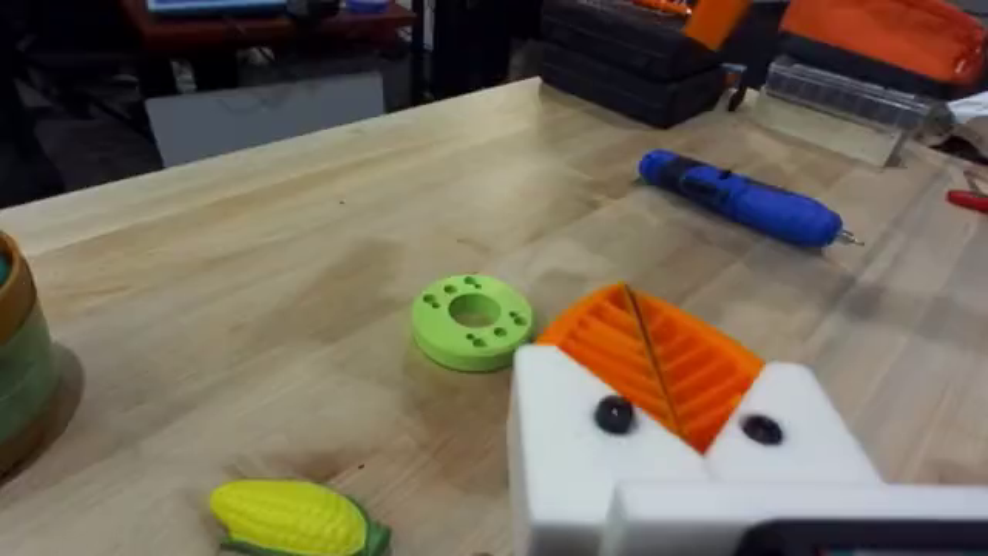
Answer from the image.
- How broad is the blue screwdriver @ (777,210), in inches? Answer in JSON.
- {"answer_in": 1.7}
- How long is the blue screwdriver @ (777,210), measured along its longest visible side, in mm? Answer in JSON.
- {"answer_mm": 235}
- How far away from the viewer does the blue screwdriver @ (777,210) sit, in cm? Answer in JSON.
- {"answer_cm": 54.5}
